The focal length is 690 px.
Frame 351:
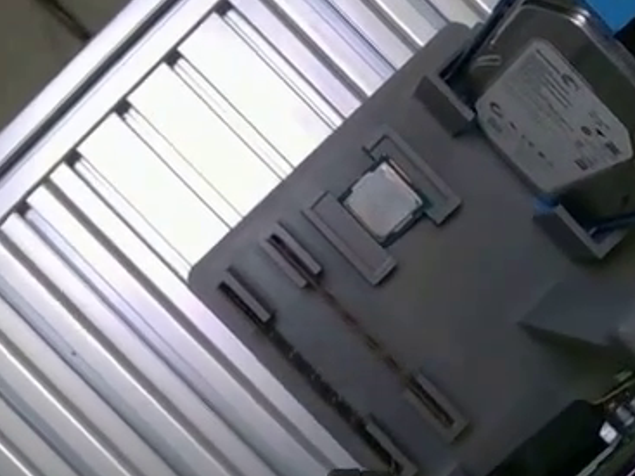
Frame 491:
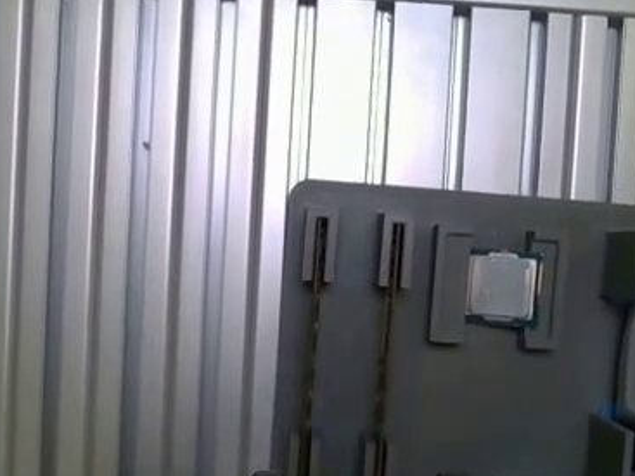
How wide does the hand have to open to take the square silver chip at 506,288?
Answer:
Just about 0.033 m.
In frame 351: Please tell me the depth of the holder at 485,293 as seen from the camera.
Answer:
I'd estimate 0.371 m.
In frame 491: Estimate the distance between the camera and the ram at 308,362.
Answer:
About 0.341 m from the camera.
